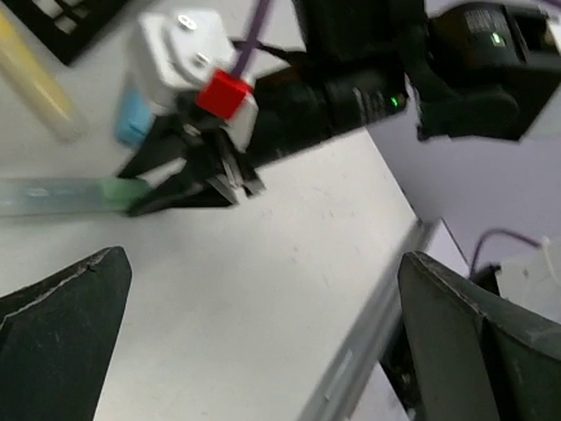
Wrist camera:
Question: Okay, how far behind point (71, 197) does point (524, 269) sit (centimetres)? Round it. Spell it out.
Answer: Seventeen centimetres.

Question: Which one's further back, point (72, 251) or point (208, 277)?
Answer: Point (208, 277).

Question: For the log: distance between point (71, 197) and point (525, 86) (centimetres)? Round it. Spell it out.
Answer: Twenty-nine centimetres.

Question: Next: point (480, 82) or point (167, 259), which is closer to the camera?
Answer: Point (480, 82).

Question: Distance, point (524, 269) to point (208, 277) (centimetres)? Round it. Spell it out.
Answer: Thirty-two centimetres.

